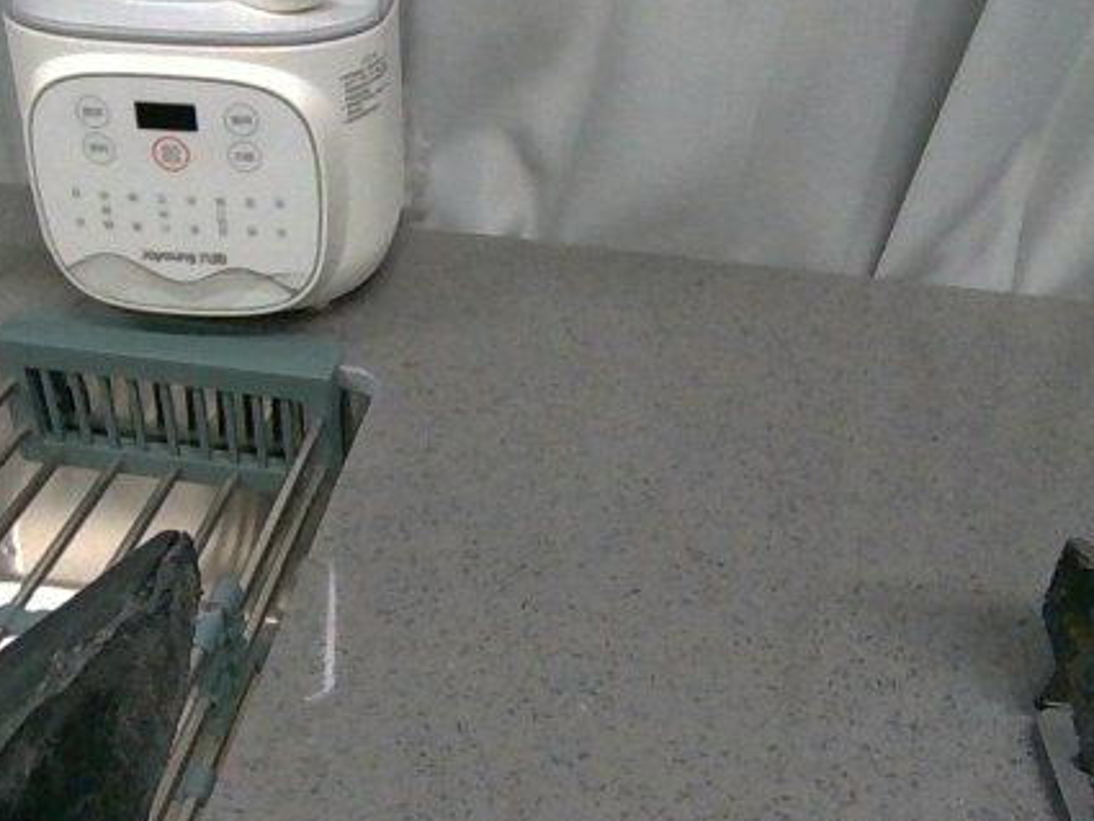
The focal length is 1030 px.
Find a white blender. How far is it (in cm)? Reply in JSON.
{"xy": [204, 75], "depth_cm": 48.9}
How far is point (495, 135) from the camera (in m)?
0.72
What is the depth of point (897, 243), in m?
0.69
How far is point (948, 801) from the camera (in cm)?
36.3
